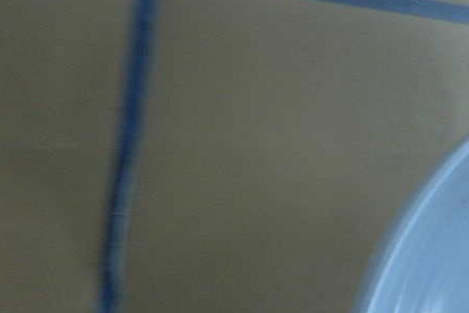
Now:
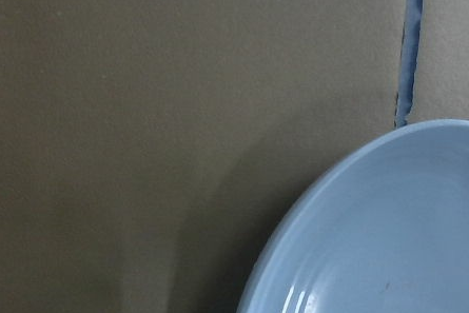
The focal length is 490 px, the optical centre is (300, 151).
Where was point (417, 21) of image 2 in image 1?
out of view
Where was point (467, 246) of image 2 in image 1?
out of view
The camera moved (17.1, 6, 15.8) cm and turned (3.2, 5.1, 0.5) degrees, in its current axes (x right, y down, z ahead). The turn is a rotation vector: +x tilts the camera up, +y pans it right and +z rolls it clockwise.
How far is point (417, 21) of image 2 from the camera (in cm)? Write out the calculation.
In image 1: out of view, so can't triangulate
Depth ≈ 22.8 cm
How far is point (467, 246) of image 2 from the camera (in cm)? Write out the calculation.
In image 1: out of view, so can't triangulate
Depth ≈ 25.2 cm
